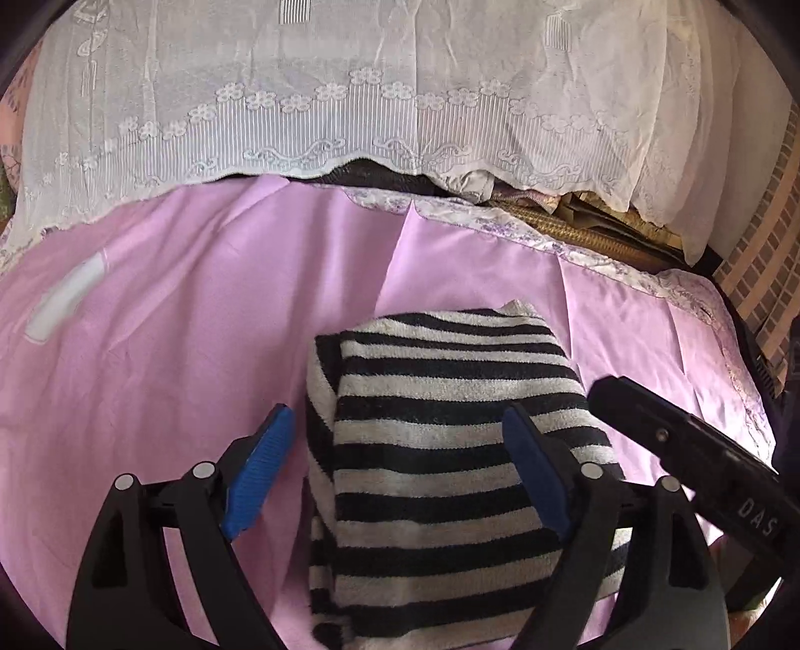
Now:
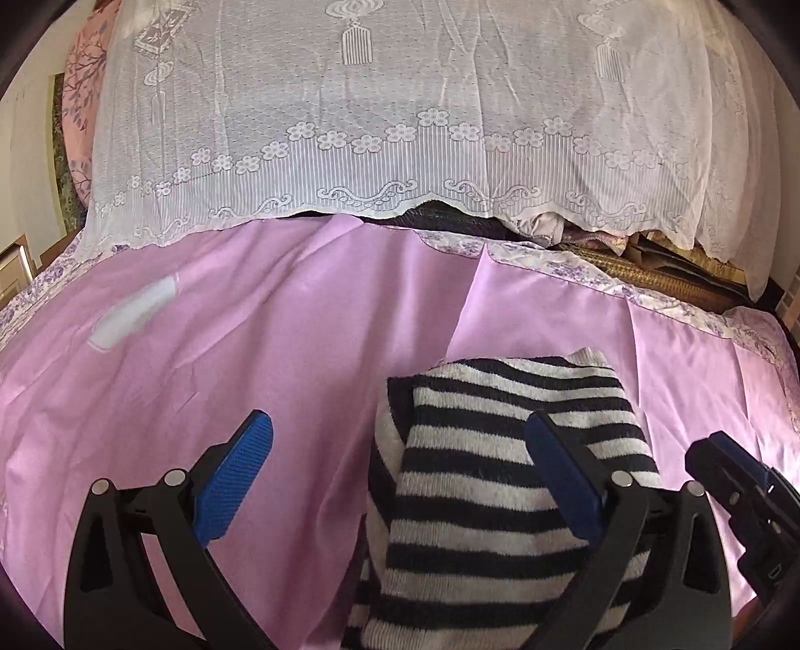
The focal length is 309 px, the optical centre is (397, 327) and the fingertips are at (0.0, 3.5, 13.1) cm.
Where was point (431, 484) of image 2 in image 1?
[366, 431]
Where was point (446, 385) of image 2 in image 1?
[373, 338]
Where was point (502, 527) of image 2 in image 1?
[444, 467]
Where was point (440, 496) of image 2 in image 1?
[377, 442]
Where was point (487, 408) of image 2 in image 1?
[415, 354]
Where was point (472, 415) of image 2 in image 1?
[400, 362]
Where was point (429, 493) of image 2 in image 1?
[366, 440]
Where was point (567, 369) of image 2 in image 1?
[497, 318]
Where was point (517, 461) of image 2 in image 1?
[454, 400]
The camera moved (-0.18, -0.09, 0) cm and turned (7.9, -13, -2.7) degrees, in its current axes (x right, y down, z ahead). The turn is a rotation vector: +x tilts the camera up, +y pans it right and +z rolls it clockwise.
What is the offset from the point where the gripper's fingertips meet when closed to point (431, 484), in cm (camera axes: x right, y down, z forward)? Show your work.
In image 1: (366, 431)
Lens distortion: too large to triangulate
Depth by eye ≈ 14.0 cm
Right of the camera ≈ 1.7 cm
Down from the camera ≈ 7.9 cm
From the fingertips = (right, down, depth) − fingertips = (1.7, 7.9, 14.0) − (0.0, 3.5, 13.1) = (1.7, 4.4, 0.9) cm
Between the fingers? no
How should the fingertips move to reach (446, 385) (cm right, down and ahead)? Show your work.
In image 1: (373, 338)
Lens distortion: small
Corrected for the turn = (373, 338) rotated by (-7.9, 13, 2.7) degrees = (442, 382)
Shift in x = 442 − 446 = -4 px, too small to triangulate
Depth by eye ≈ 19.0 cm
Right of the camera = (x − centre x) × depth / focal length = (446 − 397) × 19.0 / 309 = 3.0 cm
Down from the camera = (y − centre y) × depth / focal length = (385 − 327) × 19.0 / 309 = 3.6 cm
From the fingertips = (right, down, depth) − fingertips = (3.0, 3.6, 19.0) − (0.0, 3.5, 13.1) = (3.0, 0.1, 5.9) cm
Between the fingers? no
